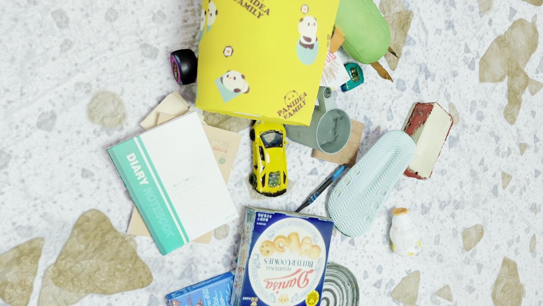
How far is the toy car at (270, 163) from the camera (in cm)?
73.1
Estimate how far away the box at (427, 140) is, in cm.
88.7
